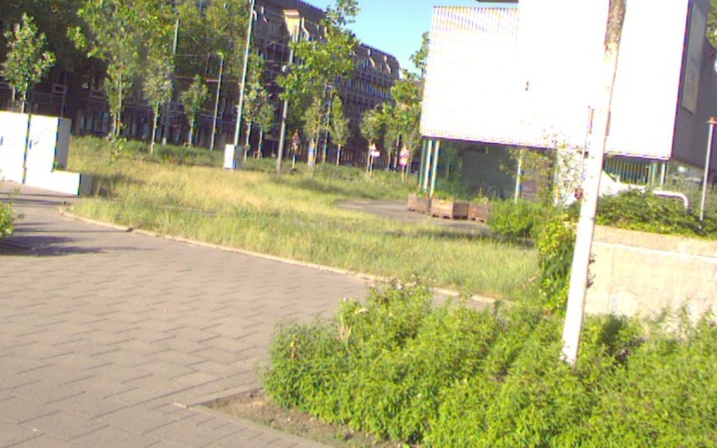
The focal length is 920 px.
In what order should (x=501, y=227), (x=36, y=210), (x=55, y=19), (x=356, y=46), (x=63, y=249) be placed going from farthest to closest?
(x=55, y=19) → (x=356, y=46) → (x=501, y=227) → (x=36, y=210) → (x=63, y=249)

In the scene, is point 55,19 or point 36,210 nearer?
point 36,210

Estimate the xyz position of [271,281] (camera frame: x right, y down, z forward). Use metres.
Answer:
(-0.88, 0.54, 9.18)

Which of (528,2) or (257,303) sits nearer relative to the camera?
(257,303)

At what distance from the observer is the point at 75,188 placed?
1822 cm

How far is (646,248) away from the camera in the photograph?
8.82 m

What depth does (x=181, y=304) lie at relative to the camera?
745 cm

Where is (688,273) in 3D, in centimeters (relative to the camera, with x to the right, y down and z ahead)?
(307, 43, 864)

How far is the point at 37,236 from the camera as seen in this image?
10205mm

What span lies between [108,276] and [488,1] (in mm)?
33280

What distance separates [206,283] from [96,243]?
2.37 metres

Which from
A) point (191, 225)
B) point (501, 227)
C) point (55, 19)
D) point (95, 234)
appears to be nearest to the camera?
point (95, 234)

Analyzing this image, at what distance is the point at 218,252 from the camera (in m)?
10.9

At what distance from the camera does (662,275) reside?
28.7 feet

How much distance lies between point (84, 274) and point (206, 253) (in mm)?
2434

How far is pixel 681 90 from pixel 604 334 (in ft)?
92.2

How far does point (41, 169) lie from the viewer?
18.7m

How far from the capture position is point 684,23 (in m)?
31.3

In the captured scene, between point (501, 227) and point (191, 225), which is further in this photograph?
point (501, 227)

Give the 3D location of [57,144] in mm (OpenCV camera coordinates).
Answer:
(-6183, -1584, 18535)

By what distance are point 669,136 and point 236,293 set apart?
26.4 metres

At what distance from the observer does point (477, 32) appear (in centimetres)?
3477

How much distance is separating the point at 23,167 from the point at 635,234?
1404 cm
